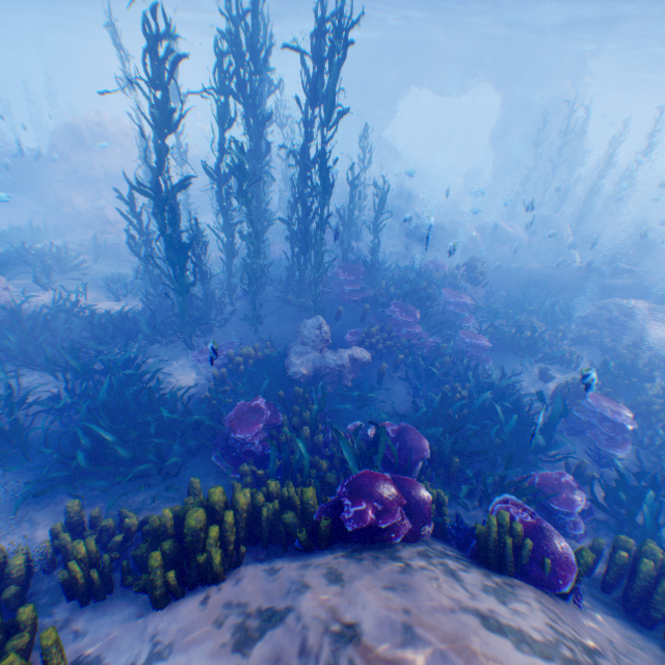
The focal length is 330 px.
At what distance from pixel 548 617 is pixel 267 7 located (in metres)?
33.0

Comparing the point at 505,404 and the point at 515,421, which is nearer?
the point at 515,421

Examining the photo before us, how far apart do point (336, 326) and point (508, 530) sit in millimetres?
7124

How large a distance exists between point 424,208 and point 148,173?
22.8 meters

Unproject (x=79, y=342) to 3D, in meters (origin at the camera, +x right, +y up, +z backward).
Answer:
(-6.24, -0.24, -8.20)

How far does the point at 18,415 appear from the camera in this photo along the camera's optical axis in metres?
6.50

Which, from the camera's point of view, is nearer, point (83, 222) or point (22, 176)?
point (83, 222)

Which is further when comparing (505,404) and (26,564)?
(505,404)

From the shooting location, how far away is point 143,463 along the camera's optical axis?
630cm

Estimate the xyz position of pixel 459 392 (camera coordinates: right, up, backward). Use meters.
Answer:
(3.11, -1.46, -8.13)

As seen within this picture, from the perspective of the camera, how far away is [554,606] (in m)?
3.36

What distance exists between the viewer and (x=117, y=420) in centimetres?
703

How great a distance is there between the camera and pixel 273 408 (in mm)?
7047

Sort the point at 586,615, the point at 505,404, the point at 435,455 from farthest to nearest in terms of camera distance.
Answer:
1. the point at 505,404
2. the point at 435,455
3. the point at 586,615

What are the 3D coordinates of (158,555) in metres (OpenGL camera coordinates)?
(-1.82, -2.34, -3.48)

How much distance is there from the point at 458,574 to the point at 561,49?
38835 millimetres

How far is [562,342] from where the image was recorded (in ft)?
37.6

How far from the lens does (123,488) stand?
589cm

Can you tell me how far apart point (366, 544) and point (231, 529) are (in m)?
1.64

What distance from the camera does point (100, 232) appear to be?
1567 cm

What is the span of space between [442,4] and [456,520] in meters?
27.7

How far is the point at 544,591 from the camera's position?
11.9 feet

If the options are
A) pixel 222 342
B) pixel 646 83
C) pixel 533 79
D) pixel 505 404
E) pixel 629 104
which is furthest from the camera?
pixel 629 104
